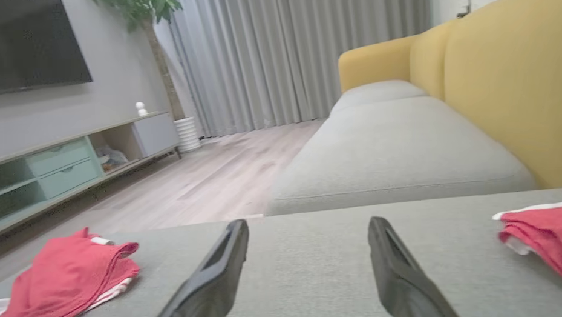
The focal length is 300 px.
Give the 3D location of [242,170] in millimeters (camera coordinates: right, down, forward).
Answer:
(-284, 94, 2247)

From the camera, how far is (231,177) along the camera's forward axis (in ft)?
7.038

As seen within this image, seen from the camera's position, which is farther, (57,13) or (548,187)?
(57,13)

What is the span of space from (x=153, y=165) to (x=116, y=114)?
57.3 cm

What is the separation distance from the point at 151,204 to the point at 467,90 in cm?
182.6

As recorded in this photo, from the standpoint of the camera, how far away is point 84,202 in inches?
95.05

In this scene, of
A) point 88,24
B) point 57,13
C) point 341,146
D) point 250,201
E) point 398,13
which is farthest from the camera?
point 398,13

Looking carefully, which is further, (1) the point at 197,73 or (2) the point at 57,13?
(1) the point at 197,73

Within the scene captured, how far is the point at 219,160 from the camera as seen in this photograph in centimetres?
275.0

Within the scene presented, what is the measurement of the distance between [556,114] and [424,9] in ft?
10.462

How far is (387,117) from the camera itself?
1.085 metres

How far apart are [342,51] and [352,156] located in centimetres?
308.4

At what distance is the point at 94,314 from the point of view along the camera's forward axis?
1.035 feet

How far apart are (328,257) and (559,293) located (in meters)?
0.201

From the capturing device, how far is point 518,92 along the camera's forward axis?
668 millimetres

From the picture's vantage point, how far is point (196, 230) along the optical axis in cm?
47.5

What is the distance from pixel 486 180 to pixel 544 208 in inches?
11.22

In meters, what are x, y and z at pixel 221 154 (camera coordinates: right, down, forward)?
(-0.582, -0.033, 3.011)

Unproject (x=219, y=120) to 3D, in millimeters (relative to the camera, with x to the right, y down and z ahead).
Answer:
(-802, -482, 4147)

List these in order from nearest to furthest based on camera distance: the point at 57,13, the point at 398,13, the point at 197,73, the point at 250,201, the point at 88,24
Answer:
the point at 250,201 → the point at 57,13 → the point at 88,24 → the point at 398,13 → the point at 197,73

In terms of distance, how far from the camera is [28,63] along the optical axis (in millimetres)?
2238

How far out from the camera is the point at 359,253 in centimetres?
30.6

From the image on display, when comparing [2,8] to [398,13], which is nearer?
[2,8]
